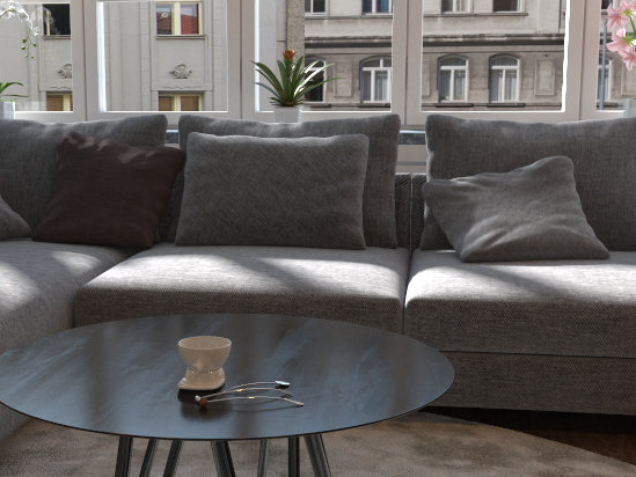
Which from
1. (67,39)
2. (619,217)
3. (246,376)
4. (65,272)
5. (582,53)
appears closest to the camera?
(246,376)

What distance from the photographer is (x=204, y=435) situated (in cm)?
147

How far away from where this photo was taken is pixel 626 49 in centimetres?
407

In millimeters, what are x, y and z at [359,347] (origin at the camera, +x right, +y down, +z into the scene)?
(80, 213, 1995)

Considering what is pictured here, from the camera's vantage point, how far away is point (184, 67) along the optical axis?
60.7 meters

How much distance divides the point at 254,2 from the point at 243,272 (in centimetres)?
164

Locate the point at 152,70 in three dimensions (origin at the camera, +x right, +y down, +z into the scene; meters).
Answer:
(-9.93, -10.09, 61.04)

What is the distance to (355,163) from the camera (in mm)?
3557

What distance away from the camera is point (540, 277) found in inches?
118

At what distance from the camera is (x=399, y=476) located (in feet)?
8.44

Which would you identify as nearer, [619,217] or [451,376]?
[451,376]

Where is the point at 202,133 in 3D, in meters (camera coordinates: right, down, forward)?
(-0.42, -0.38, 3.70)

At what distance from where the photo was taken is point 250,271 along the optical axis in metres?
3.07

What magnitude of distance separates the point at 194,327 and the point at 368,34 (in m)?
58.0

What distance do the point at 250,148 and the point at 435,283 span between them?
0.96 m

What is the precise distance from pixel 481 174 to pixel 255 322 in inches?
60.6

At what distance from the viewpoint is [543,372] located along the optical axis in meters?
2.82

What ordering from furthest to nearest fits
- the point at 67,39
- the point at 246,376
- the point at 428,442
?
the point at 67,39
the point at 428,442
the point at 246,376

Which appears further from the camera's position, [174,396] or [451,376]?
[451,376]

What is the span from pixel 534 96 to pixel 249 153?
5440 centimetres

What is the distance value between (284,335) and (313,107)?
58.6 metres

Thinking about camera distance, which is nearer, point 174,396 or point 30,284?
point 174,396

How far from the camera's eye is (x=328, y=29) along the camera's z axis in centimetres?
5948
